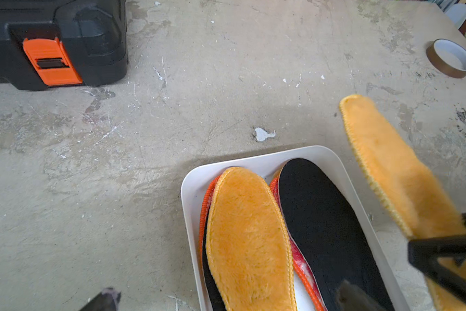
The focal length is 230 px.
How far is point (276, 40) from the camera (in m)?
0.410
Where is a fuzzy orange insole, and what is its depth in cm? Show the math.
Location: (248, 249)
Edges: (216, 284), (292, 269)
Size in the image = √((292 - 216)² + (284 - 269)²) = 77 px
True size ≈ 7.2 cm
Depth = focal length × true size / size in the image = 230 × 7.2 / 77 = 21.5 cm
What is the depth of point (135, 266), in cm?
22.7
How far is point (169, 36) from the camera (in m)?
0.371
